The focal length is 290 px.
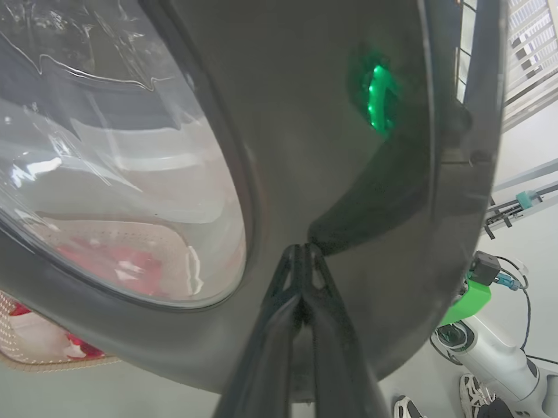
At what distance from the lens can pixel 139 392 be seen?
0.547m

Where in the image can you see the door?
(299,146)

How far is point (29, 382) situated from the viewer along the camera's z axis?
0.476 metres

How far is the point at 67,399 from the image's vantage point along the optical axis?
0.489 m

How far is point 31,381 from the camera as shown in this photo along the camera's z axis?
47.7 cm

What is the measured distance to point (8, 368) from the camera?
0.471 meters
